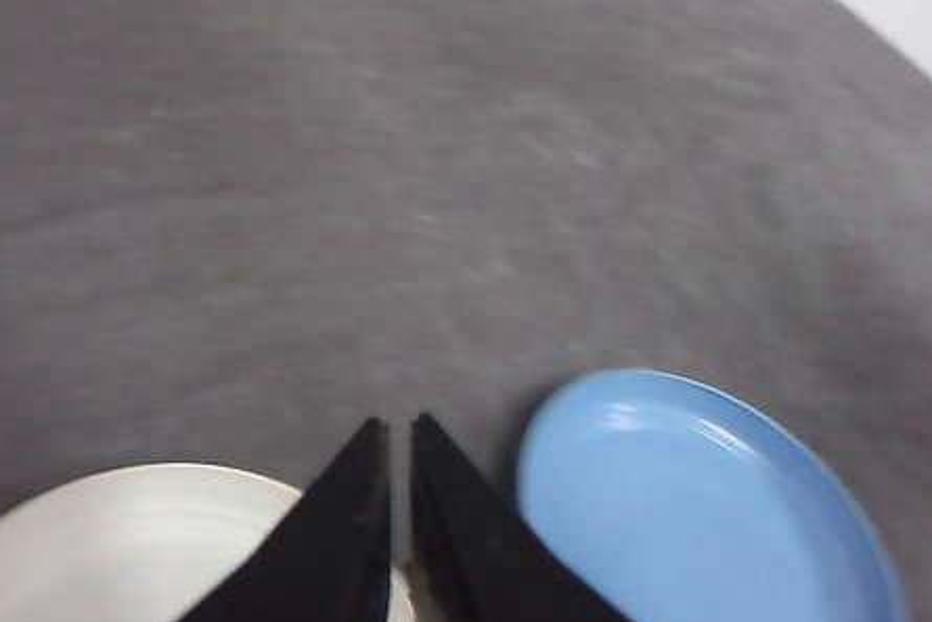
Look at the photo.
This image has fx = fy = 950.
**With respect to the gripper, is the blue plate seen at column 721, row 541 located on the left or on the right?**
right

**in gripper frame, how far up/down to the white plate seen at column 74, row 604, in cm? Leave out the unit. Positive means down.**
20.1

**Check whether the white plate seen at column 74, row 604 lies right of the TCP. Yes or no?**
No.

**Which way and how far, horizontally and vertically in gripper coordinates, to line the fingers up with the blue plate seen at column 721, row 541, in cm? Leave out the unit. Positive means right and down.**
16.2, 25.4

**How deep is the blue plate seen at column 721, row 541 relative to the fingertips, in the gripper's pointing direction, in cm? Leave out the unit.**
29.2

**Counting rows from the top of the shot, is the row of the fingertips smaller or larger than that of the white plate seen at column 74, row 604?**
Smaller.

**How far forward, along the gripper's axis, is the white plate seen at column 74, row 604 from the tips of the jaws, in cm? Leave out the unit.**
19.0

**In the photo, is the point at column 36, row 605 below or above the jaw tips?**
Below.

